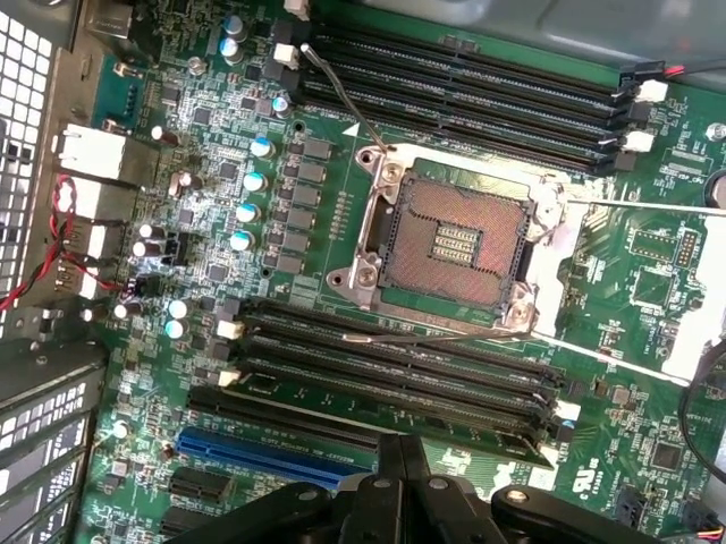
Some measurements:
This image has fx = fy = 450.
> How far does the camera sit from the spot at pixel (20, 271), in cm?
about 16.8 centimeters
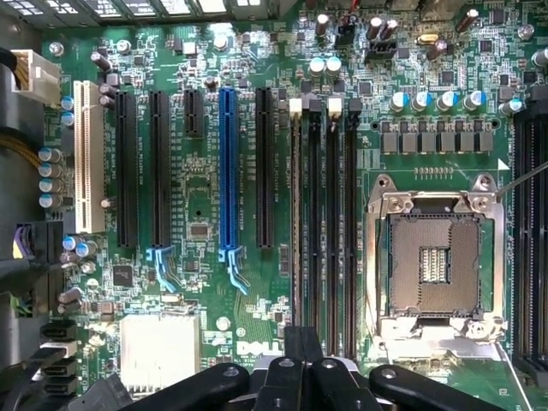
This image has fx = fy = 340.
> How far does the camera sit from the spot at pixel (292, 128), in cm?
about 18.7 centimeters
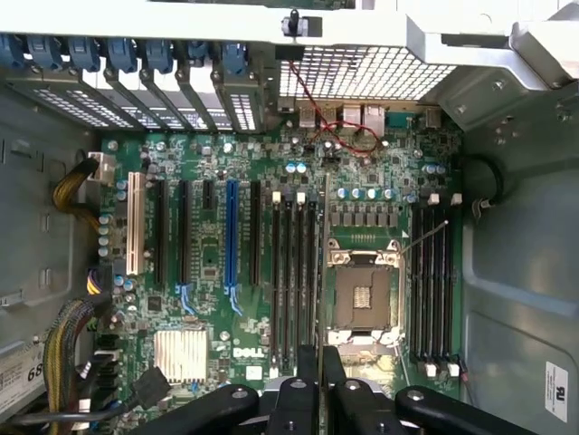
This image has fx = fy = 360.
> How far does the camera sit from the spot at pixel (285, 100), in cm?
about 28.7 centimeters
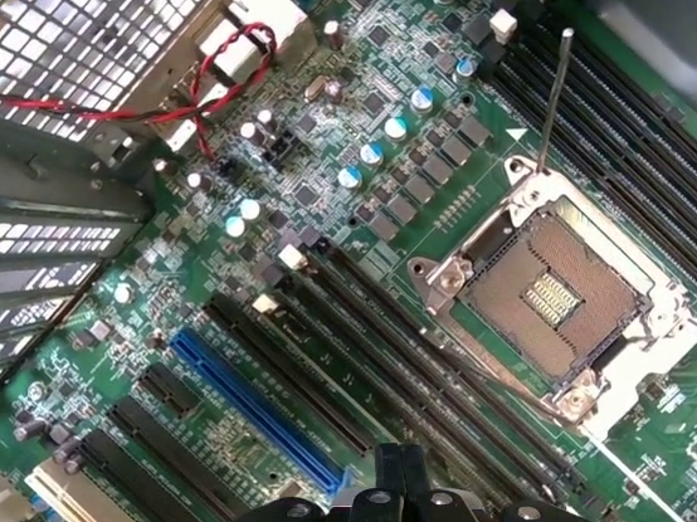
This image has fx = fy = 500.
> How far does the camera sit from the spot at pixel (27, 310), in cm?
about 18.8 centimeters
